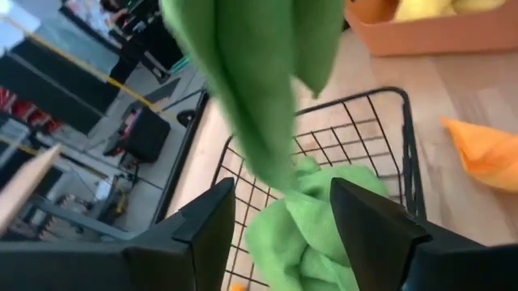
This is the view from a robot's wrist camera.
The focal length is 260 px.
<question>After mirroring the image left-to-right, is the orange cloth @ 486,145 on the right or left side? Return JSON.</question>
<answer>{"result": "left"}</answer>
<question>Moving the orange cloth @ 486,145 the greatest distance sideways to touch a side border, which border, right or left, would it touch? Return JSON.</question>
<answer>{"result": "left"}</answer>
